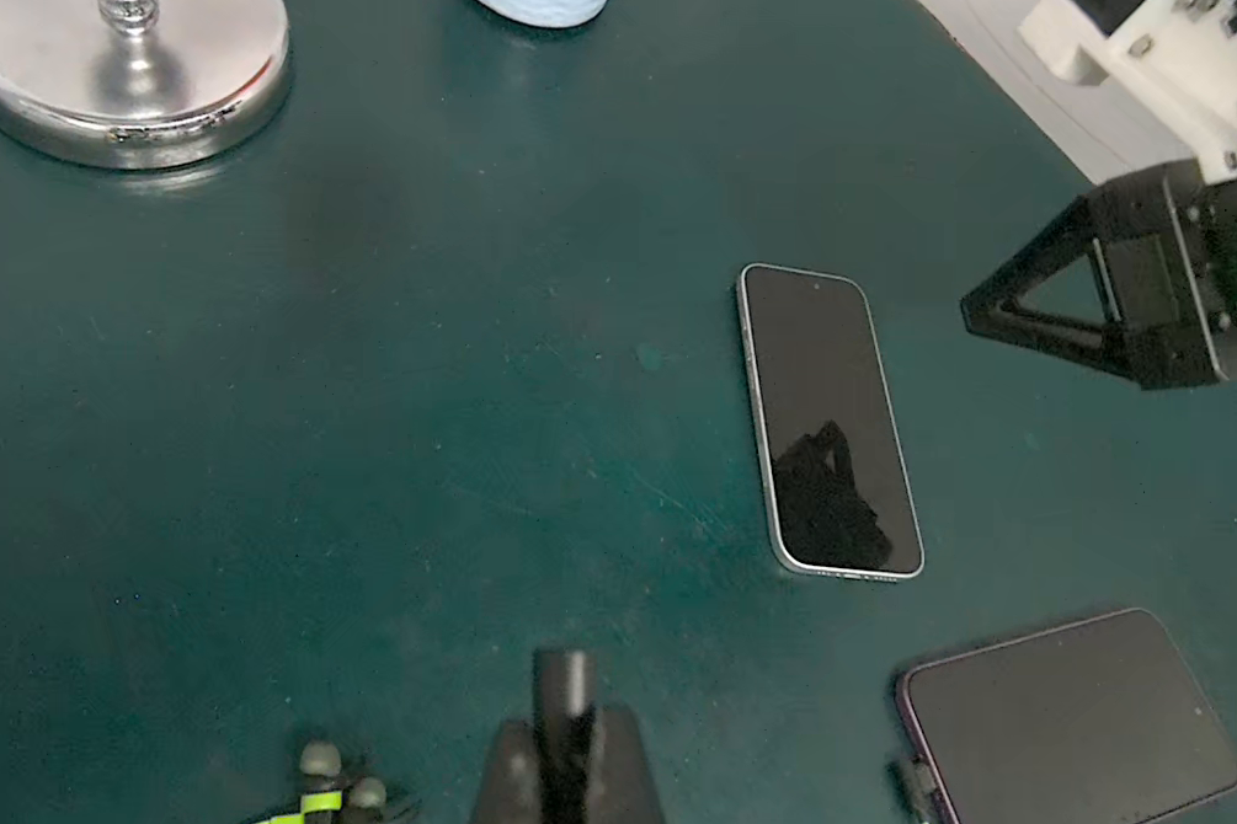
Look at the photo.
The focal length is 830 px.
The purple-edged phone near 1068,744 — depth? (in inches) 13.4 inches
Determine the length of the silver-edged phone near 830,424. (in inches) 6.0 inches
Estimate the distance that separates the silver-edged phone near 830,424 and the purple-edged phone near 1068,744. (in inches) 6.0 inches
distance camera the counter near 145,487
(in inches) 11.8 inches
